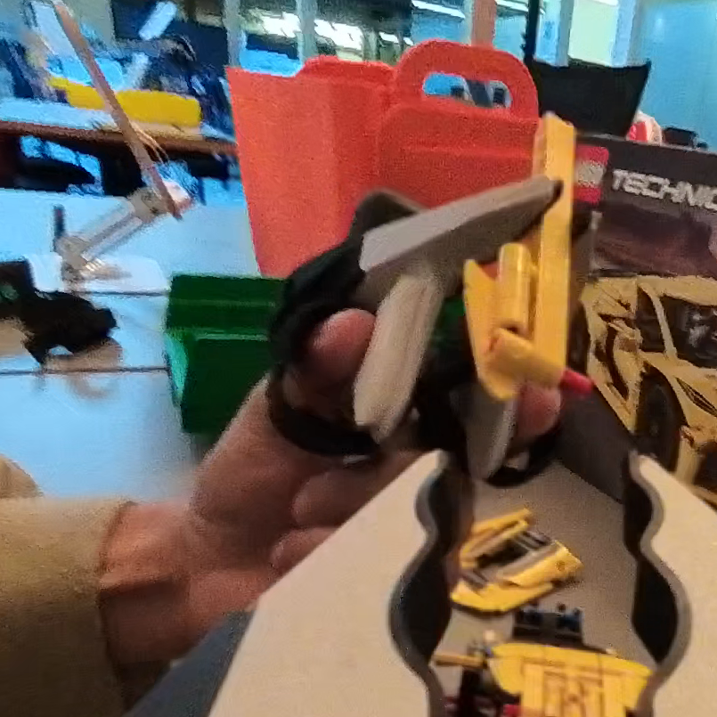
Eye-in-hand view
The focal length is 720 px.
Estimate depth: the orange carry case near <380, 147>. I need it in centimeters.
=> 79.0 cm
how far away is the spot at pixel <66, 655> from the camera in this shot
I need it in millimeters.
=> 273 mm
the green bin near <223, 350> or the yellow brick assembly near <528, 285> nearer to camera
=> the yellow brick assembly
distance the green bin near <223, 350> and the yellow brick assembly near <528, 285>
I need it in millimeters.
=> 442 mm
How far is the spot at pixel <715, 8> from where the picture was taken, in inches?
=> 201.8 in
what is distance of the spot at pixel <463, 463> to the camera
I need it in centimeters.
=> 22.2 cm
